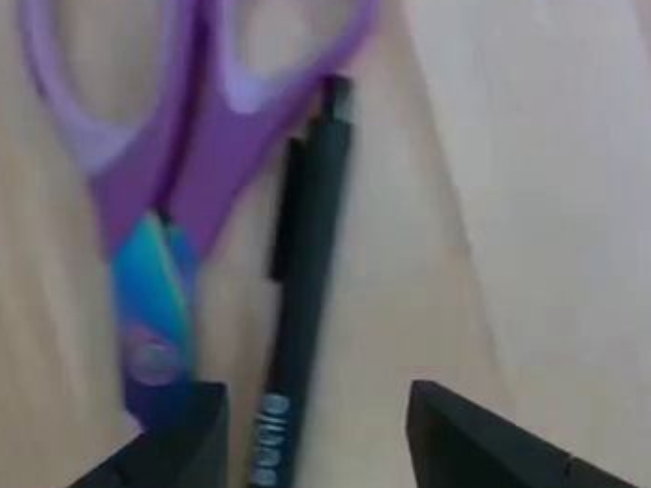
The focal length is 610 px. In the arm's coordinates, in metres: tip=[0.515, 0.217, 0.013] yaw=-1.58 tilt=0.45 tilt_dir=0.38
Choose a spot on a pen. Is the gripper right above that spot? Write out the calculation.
Pen: pixel (280, 381)
Where the gripper would land: (337, 404)
Offset right in the image ≈ -0.011 m
Offset up in the image ≈ 0.005 m
Image right, in the arm's axes = (cos(yaw), sin(yaw)) = (cos(-1.58), sin(-1.58)) = (-0.009, -1.000)
Image up, in the arm's axes = (-sin(yaw), cos(yaw)) = (1.000, -0.009)
Move = offset right * image right + offset up * image up = -0.011 * (-0.009, -1.000) + 0.005 * (1.000, -0.009) = (0.005, 0.011) m
New position = tip + move = (0.515, 0.217) + (0.005, 0.011) = (0.520, 0.228) m
Distance to move = sqrt(0.005^2 + 0.011^2) = 0.012 m
Lined up (within 0.02 m)? 0.012 < 0.02, so yes
